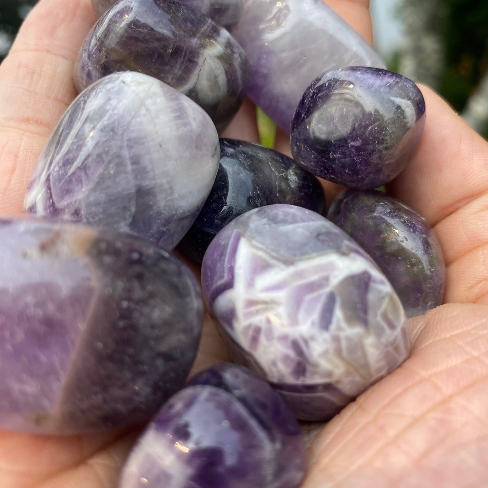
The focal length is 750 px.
Prompt: Quick one: depth of the banded amethyst stone seen at x=304, y=307?
[1] 69.0 cm
[2] 17.7 cm
[3] 9.0 cm
[4] 35.0 cm
Response: 3

Prompt: How wide does the hand have to open to take the banded amethyst stone seen at x=304, y=307 in cm?
Response: 2.0 cm

